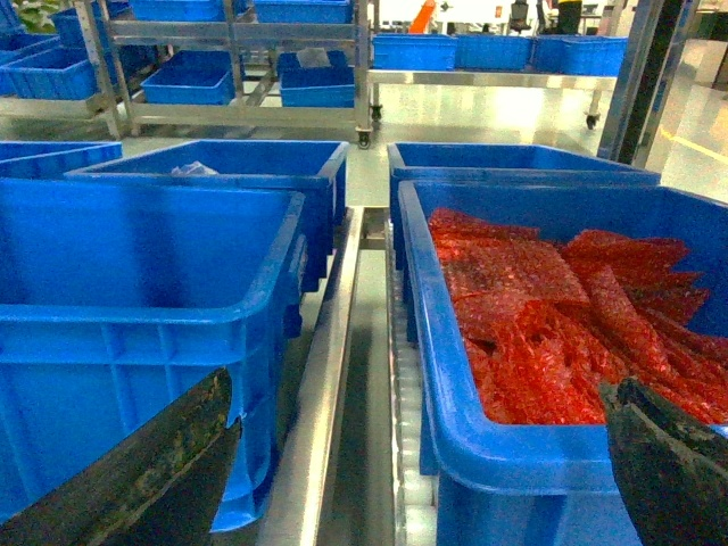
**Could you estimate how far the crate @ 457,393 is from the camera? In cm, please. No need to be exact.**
It's about 18 centimeters away.

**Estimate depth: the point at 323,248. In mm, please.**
658 millimeters, roughly.

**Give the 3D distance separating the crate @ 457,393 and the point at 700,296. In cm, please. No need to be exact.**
Best guess: 42 centimeters.

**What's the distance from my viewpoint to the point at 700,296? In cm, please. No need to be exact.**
The depth is 47 centimeters.

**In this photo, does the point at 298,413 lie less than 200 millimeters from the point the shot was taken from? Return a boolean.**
False

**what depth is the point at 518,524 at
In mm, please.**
Somewhere near 175 millimeters.

